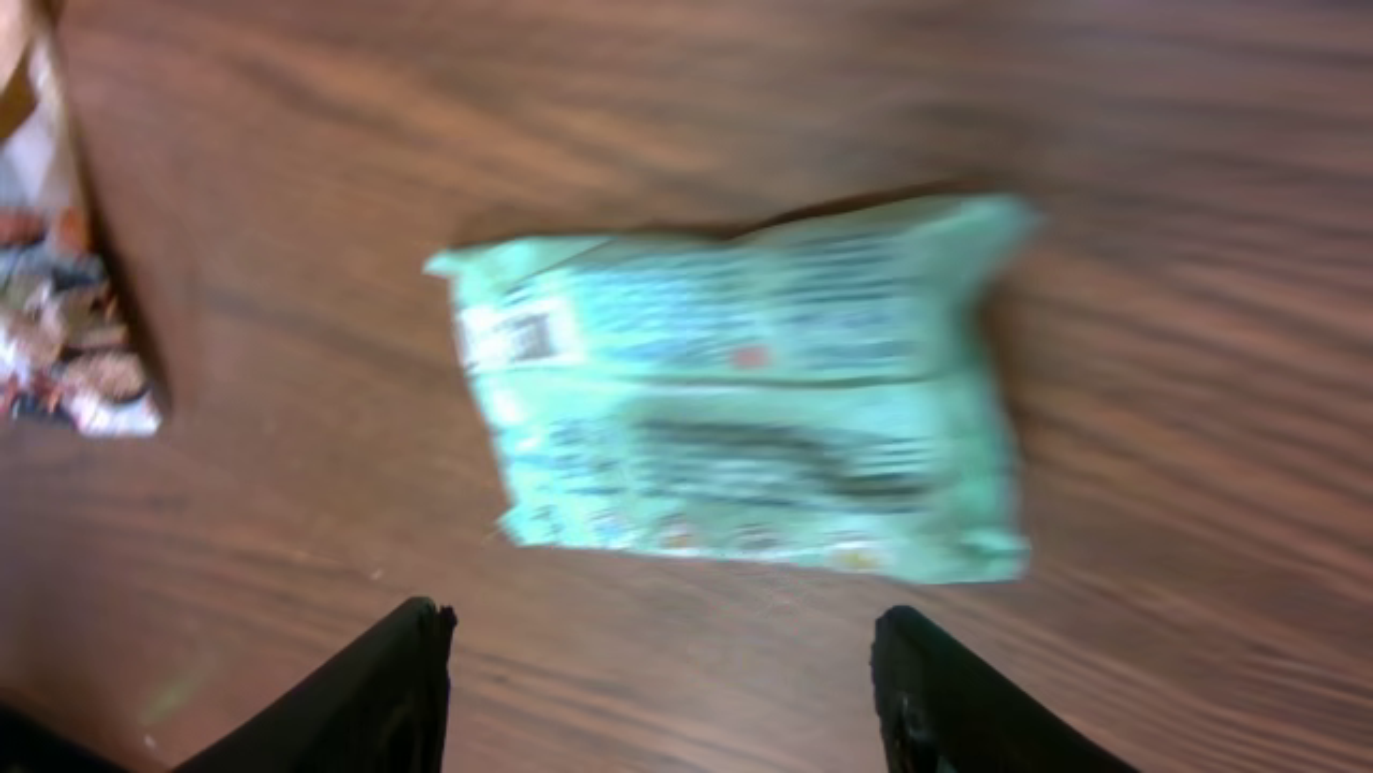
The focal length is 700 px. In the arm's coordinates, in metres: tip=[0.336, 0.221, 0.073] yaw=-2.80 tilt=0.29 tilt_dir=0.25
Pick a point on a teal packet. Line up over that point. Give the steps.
Teal packet: at (736, 389)
Spot straight below the gripper: (767, 430)
Error right in the image ≈ -0.007 m
Error up in the image ≈ 0.009 m
Image right, in the arm's axes = (cos(yaw), sin(yaw)) = (cos(-2.80), sin(-2.80)) = (-0.942, -0.335)
Image up, in the arm's axes = (-sin(yaw), cos(yaw)) = (0.335, -0.942)
Move = error right × image right + error up × image up = -0.007 × (-0.942, -0.335) + 0.009 × (0.335, -0.942) = (0.010, -0.006) m
New position = tip + move = (0.336, 0.221) + (0.010, -0.006) = (0.346, 0.215) m
Distance to move = √(0.010² + (-0.006)²) = 0.012 m
Lined up to begin with (within 0.02 m)? 0.012 < 0.02, so yes
